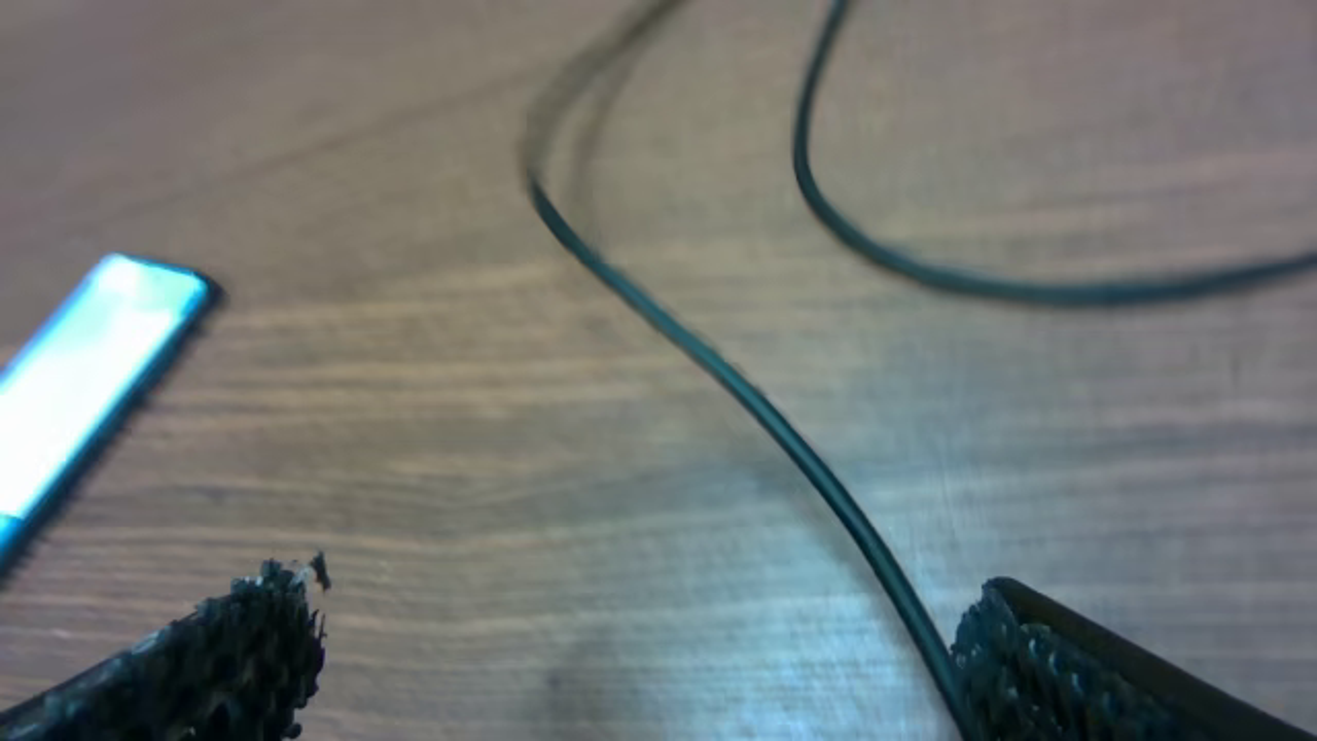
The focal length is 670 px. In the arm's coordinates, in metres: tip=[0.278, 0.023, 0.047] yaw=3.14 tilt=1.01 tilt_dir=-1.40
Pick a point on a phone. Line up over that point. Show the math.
Phone: pixel (93, 359)
Where the gripper would land: (724, 668)
Error right in the picture ≈ -0.235 m
Error up in the picture ≈ 0.113 m
Picture right, in the arm's axes = (cos(yaw), sin(yaw)) = (cos(3.14), sin(3.14)) = (-1.000, 0.002)
Picture up, in the arm's axes = (-sin(yaw), cos(yaw)) = (-0.002, -1.000)
Move = error right · picture right + error up · picture up = -0.235 · (-1.000, 0.002) + 0.113 · (-0.002, -1.000) = (0.235, -0.113) m
Goal = tip + move = (0.278, 0.023) + (0.235, -0.113) = (0.513, -0.090) m
Length of the move = √(0.235² + (-0.113)²) = 0.261 m
Lined up to begin with (within 0.02 m)? 0.261 ≥ 0.02, so no
